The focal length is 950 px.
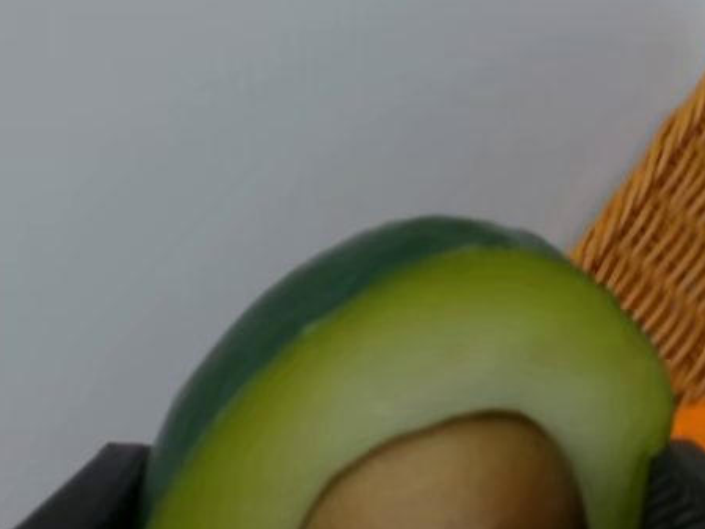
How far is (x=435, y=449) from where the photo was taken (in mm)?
91

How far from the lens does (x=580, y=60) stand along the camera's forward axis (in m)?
0.315

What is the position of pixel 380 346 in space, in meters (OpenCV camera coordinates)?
(0.003, 0.008, 0.090)

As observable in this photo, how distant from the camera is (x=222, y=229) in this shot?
26.3cm

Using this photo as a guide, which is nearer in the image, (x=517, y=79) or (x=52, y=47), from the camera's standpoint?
(x=52, y=47)

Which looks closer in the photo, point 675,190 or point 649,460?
point 649,460

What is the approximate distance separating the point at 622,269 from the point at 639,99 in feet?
0.207

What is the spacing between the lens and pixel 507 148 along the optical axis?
1.004 ft

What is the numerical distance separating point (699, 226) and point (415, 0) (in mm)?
121

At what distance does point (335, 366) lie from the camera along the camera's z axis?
9.0 cm

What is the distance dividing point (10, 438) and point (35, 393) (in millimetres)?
12

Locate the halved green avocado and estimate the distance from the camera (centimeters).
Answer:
[418, 438], 9.1 centimeters

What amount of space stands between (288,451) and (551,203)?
0.242m

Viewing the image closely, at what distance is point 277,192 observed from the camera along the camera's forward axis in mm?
269

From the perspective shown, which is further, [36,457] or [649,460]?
[36,457]

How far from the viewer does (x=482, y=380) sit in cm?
9.2

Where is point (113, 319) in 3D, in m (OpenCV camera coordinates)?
(-0.062, 0.014, 0.253)

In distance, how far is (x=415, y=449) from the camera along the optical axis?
0.298ft
